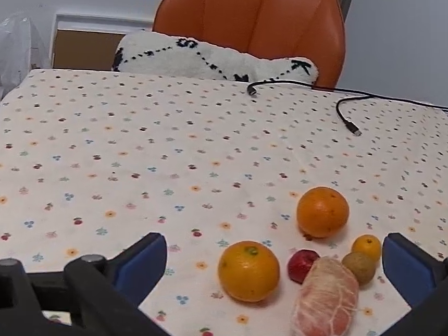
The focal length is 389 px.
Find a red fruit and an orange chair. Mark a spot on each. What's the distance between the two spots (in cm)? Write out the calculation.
Red fruit: at (302, 265), depth ≈ 25.7 cm
Orange chair: at (252, 17), depth ≈ 96.8 cm
Gap in the image plane ≈ 42.4 cm
Depth gap = 96.8 - 25.7 = 71.1 cm
Straight-line distance = √(gap in the image plane² + depth gap²) = √(42.4² + 71.1²) = 82.8 cm
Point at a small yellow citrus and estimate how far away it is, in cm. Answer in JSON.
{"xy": [366, 248], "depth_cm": 28.3}
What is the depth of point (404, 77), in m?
1.497
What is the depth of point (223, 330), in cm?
21.1
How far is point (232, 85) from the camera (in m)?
0.559
